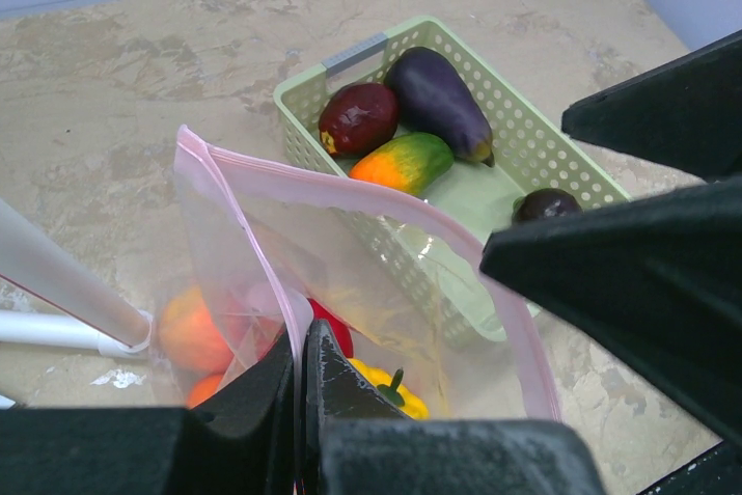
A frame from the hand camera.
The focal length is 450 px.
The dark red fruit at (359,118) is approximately 7.9 cm in width.
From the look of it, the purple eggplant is 44.9 cm from the camera.
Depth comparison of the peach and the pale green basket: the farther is the pale green basket.
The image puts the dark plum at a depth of 42.0 cm.
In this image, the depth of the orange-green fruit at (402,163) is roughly 42.0 cm.
